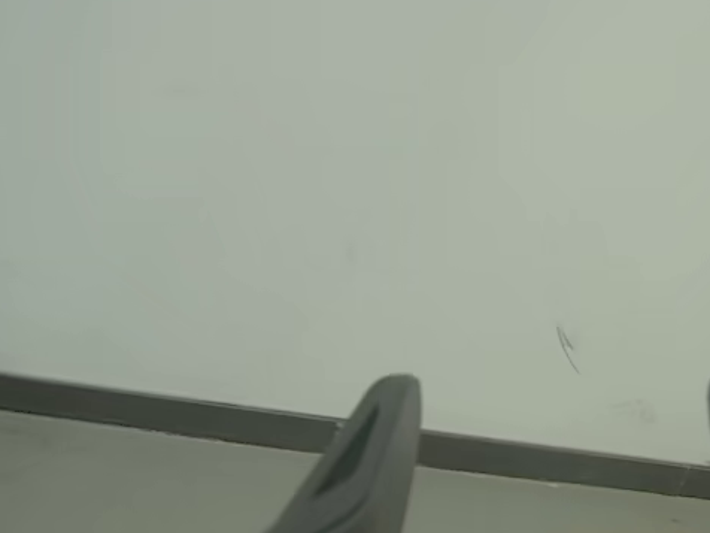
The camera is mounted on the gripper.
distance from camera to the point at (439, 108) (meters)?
The camera is 0.532 meters from the point at (439, 108).
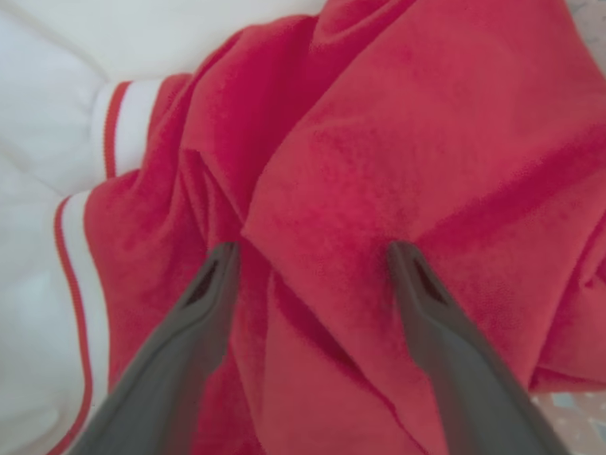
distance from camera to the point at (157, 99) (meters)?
The camera is 0.132 meters from the point at (157, 99).
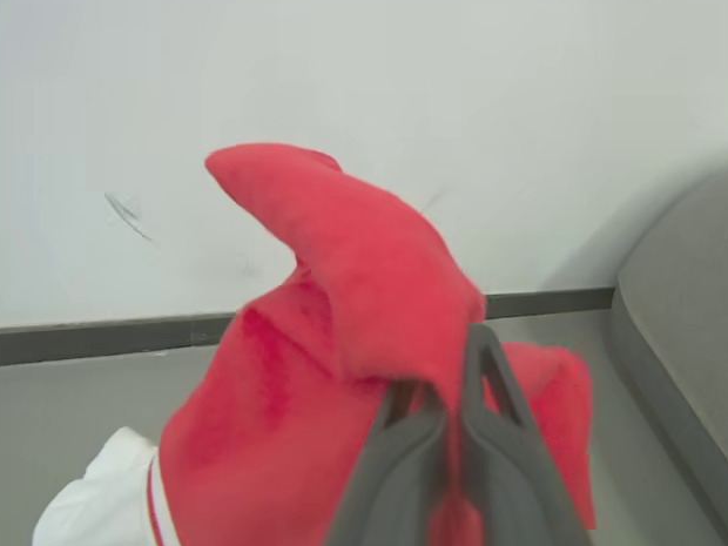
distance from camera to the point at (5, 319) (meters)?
The camera is 0.495 meters from the point at (5, 319).
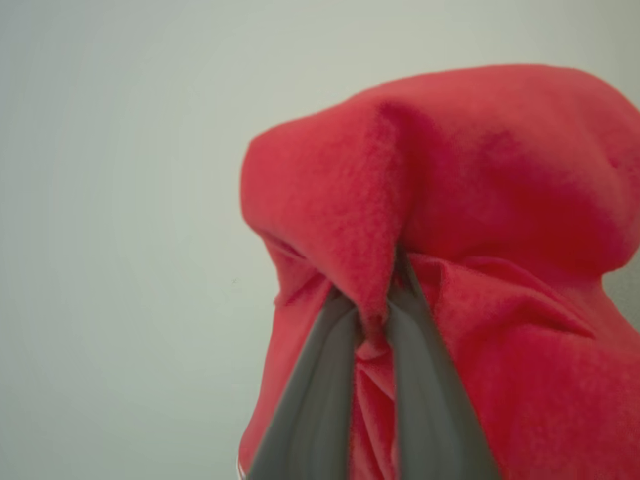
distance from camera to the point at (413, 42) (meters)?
The camera is 0.348 meters from the point at (413, 42).
